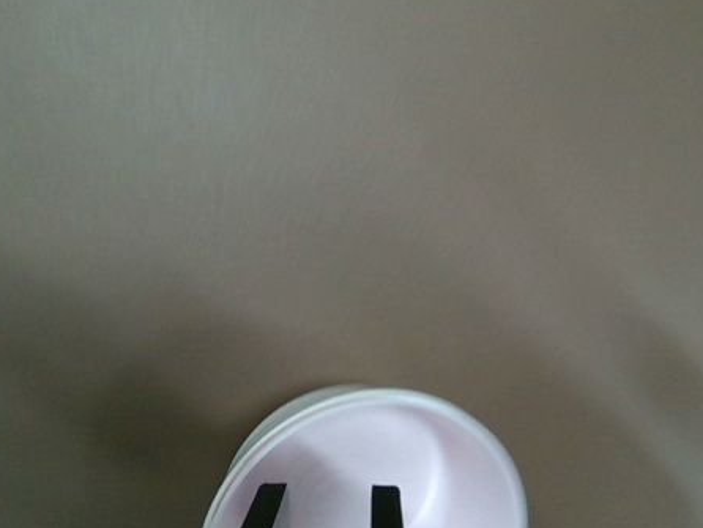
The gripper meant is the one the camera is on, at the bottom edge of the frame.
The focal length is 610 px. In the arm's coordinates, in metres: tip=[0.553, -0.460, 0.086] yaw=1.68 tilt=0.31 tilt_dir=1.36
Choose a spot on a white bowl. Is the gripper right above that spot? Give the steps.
White bowl: pixel (336, 442)
Going straight down, the gripper lands at: (284, 419)
Offset right in the image ≈ 0.018 m
Offset up in the image ≈ -0.008 m
Image right, in the arm's axes = (cos(yaw), sin(yaw)) = (cos(1.68), sin(1.68)) = (-0.109, 0.994)
Image up, in the arm's axes = (-sin(yaw), cos(yaw)) = (-0.994, -0.109)
Move = offset right * image right + offset up * image up = 0.018 * (-0.109, 0.994) + (-0.008) * (-0.994, -0.109) = (0.006, 0.019) m
Goal = tip + move = (0.553, -0.460) + (0.006, 0.019) = (0.559, -0.441) m
Length of the move = sqrt(0.006^2 + 0.019^2) = 0.01992 m
Lined up (within 0.02 m)? 0.01992 < 0.02, so yes
